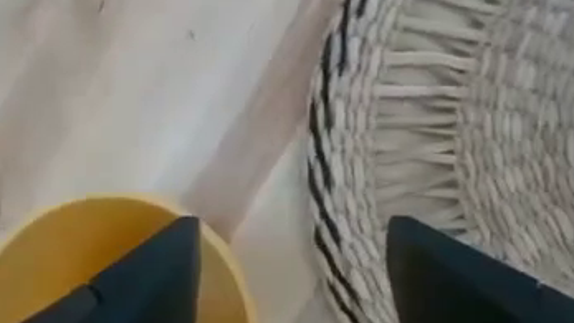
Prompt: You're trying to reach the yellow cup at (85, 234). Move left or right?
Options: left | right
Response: left

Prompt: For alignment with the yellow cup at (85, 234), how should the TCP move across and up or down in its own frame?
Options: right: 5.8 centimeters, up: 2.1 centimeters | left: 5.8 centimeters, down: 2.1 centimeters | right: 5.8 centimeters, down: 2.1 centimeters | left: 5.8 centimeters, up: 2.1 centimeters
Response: left: 5.8 centimeters, down: 2.1 centimeters

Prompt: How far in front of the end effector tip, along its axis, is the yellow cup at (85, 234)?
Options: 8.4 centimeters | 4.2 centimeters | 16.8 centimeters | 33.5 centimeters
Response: 4.2 centimeters

